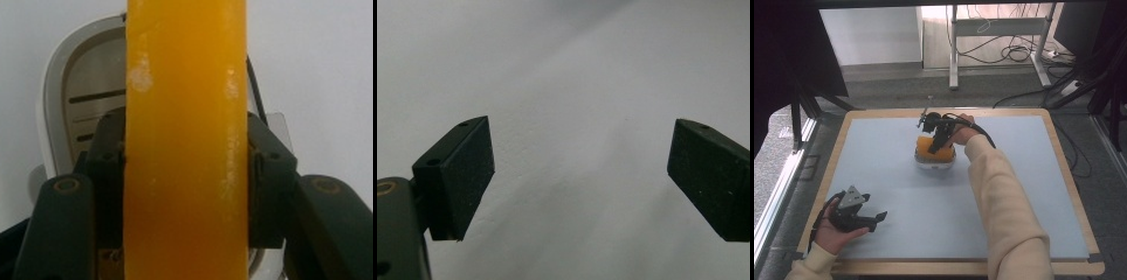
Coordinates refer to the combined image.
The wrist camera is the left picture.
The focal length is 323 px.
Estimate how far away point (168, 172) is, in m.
0.077
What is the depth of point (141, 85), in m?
0.078
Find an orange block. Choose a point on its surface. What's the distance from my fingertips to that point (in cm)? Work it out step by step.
Where the fingertips would meet: at (174, 134), depth ≈ 11.2 cm
Orange block: at (184, 122), depth ≈ 7.7 cm
Forward = object depth − fingertip depth = 7.7 − 11.2 = -3.5 cm
Right of the fingertips ≈ 0.0 cm
Down from the fingertips ≈ -0.5 cm
Straight-line distance = √(forward² + right² + down²) = √((-3.5)² + 0.0² + (-0.5)²) = 3.5 cm
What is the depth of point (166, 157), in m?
0.077
